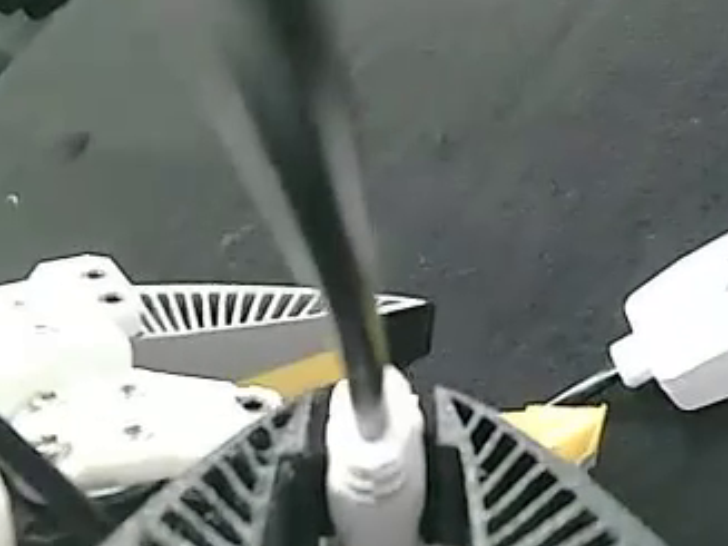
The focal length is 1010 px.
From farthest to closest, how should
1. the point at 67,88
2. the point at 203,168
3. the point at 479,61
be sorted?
the point at 67,88
the point at 203,168
the point at 479,61

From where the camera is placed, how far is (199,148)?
0.414 meters

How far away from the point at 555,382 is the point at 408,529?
0.441 ft

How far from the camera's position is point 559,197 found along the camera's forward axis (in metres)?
0.285

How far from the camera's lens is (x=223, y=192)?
38.3 cm

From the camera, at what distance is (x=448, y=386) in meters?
0.264

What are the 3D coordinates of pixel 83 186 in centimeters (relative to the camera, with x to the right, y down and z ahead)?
(-12.0, -3.8, 44.5)

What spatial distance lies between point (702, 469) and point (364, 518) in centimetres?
12.1

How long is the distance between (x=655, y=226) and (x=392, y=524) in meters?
0.166

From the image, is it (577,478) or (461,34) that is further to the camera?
(461,34)

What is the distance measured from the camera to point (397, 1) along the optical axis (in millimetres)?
404

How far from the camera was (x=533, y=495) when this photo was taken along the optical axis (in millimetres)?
106

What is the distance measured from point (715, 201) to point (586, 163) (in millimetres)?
45

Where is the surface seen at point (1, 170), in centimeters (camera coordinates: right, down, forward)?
(-17.4, -4.9, 50.0)

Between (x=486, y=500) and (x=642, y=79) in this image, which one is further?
(x=642, y=79)

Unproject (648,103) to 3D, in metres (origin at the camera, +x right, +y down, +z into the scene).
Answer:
(0.083, -0.049, 0.290)

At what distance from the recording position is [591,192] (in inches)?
11.03

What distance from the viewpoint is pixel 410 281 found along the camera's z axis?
297 mm

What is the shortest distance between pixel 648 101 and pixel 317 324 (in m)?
0.140

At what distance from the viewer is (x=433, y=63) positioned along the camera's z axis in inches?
14.29

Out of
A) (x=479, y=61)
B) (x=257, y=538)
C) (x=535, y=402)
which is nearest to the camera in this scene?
(x=257, y=538)

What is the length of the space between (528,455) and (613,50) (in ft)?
0.756
